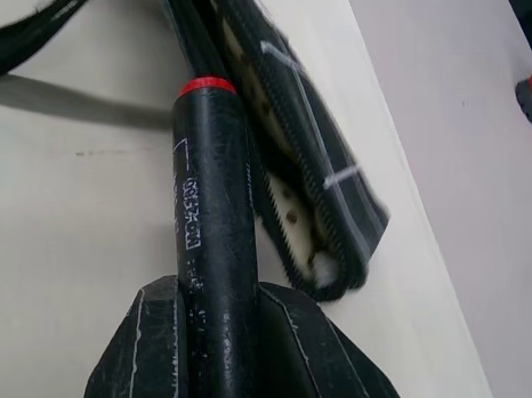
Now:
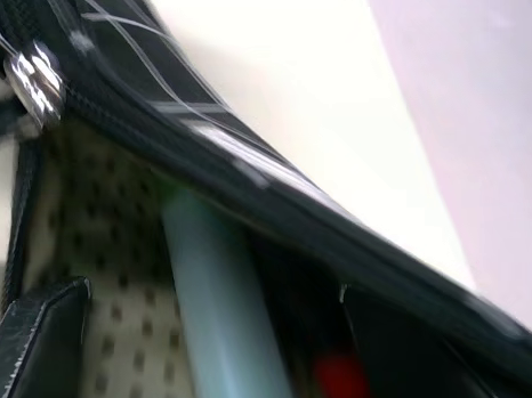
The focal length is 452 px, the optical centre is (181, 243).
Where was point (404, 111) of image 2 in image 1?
[356, 37]
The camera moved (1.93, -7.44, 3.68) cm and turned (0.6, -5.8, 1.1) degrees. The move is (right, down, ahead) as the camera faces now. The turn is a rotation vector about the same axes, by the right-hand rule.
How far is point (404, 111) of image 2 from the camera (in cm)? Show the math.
Match in image 1: (356, 37)
Lens distortion: small
With the camera's turn undone = (356, 37) rotated by (-0.6, 5.8, -1.1) degrees = (406, 30)
Shift in y = 30 - 111 = -81 px
Pixels from centre = 30 - 243 = -213 px
Depth = (focal length * move down - pixels from centre * move ahead) / shift = (452 * (-7.44) - (-213) * 3.68) / (-81) = (-3362.88 - (-783.84)) / (-81) = -2579.04 / (-81) = 31.8 cm
